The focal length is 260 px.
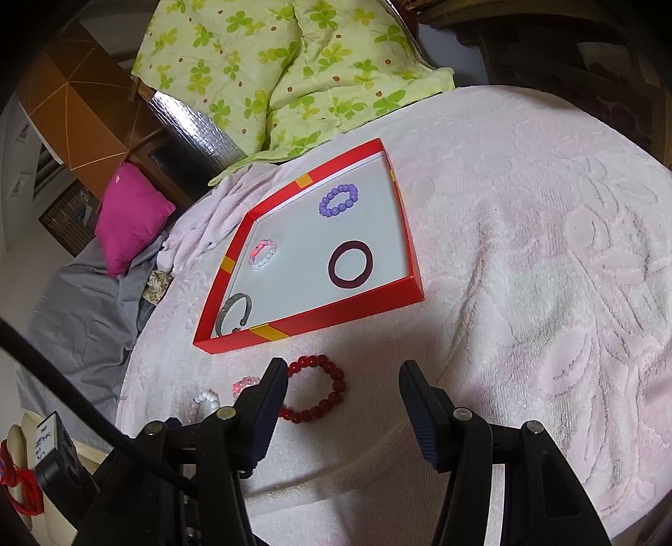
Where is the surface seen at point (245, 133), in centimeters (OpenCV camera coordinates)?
(-33.7, -57.8, 73.9)

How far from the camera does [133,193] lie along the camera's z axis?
2.135 feet

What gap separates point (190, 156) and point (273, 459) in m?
1.208

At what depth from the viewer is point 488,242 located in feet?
0.586

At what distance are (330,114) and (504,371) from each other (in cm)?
76.3

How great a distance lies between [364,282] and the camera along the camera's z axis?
0.218m

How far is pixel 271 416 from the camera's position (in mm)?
90

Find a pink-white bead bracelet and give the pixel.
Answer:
(263, 254)

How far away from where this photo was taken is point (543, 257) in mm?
147

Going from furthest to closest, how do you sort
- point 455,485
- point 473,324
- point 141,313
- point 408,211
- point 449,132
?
point 141,313 → point 449,132 → point 408,211 → point 473,324 → point 455,485

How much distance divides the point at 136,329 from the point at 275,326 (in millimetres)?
704

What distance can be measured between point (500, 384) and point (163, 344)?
0.531 metres

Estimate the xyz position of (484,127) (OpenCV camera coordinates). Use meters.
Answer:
(0.210, -0.246, 0.272)

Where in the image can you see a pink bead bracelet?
(243, 384)

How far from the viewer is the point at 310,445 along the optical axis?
165 millimetres

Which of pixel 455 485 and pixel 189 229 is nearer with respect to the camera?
pixel 455 485

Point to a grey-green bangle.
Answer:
(232, 313)

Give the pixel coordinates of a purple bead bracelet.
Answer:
(338, 199)

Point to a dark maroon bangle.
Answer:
(350, 264)

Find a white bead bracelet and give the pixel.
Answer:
(203, 403)

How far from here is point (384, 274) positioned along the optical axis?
21.2 cm

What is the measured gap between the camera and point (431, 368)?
15.3cm

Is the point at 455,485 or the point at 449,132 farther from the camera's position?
the point at 449,132
